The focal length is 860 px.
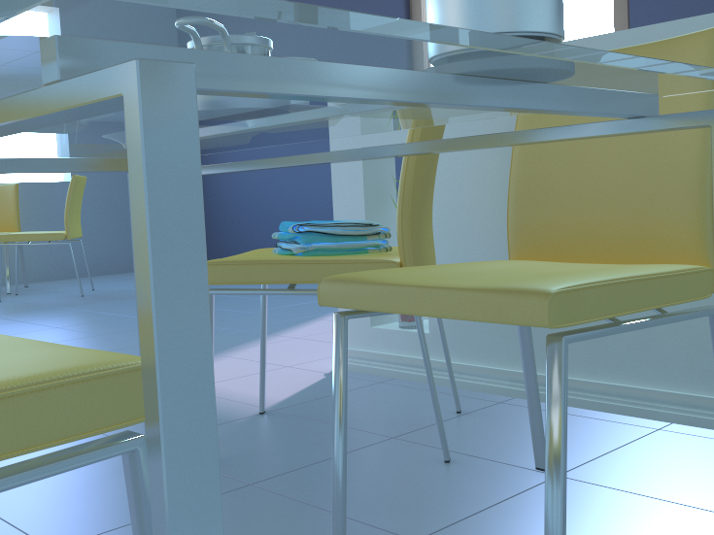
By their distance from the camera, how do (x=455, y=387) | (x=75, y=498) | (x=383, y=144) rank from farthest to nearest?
(x=383, y=144) > (x=455, y=387) > (x=75, y=498)

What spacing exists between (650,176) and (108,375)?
889mm

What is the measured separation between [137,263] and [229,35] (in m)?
0.15

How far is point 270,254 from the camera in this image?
1755 millimetres

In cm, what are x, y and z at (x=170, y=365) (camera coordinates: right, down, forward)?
(-9, 5, 41)

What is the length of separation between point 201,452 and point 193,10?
0.71ft

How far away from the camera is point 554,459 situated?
914mm

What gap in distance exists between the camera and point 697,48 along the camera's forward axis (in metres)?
1.19

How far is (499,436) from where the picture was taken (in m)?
1.71

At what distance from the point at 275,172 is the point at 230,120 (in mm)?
5219

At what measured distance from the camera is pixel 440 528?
1.26m

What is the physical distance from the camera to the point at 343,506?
1184 millimetres

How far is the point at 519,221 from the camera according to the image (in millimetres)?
1382

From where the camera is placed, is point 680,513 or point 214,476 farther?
point 680,513

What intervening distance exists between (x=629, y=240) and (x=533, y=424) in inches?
15.3

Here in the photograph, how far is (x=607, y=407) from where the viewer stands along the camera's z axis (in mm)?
1839

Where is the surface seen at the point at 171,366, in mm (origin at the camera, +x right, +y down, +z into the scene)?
(-88, 47, 413)

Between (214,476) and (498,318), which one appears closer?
(214,476)

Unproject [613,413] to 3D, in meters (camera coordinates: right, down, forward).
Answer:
(0.55, 0.31, 1.83)

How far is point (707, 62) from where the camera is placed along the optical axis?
3.82ft

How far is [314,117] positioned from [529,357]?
2.13ft

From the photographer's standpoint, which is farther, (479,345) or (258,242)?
(258,242)

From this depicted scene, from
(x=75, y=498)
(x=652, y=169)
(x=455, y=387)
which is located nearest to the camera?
(x=652, y=169)
